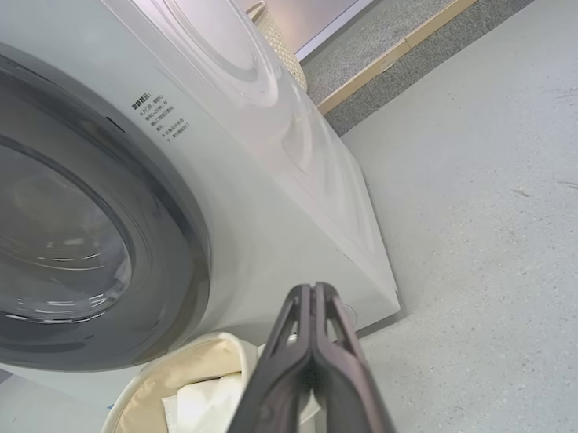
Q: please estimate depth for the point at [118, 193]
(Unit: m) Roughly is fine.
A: 0.39 metres
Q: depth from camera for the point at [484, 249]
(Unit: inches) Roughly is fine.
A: 21 inches
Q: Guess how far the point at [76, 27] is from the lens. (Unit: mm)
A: 303 millimetres
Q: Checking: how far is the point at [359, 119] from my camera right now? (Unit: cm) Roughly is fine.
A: 93 centimetres
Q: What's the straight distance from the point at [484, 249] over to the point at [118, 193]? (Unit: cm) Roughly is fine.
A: 48 centimetres
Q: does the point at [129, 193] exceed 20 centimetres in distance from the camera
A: yes
